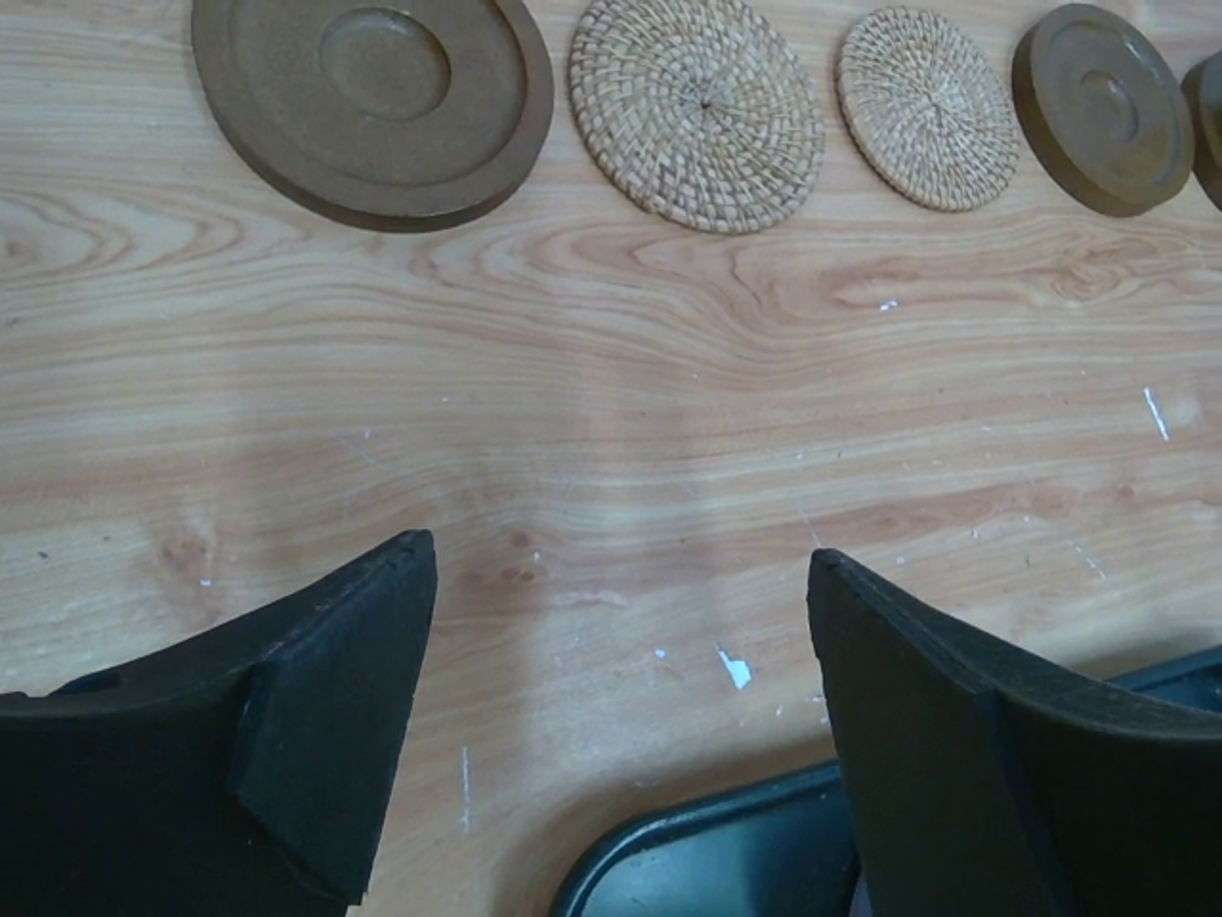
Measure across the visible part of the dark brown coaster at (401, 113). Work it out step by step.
Real span ≈ 10.3 cm
Edges: (214, 115), (550, 115)
Apparent span = 550 − 214 = 336 px
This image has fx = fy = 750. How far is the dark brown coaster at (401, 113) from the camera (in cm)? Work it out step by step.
Distance from the camera = focal length × real span / apparent span = 750 × 10.3 / 336 = 23.0 cm
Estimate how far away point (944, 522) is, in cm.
29.2
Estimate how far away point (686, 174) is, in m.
0.273
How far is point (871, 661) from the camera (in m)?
0.109
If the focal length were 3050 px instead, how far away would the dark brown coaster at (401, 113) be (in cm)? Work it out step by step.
Distance from the camera = focal length × real span / apparent span = 3050 × 10.3 / 336 = 93.5 cm
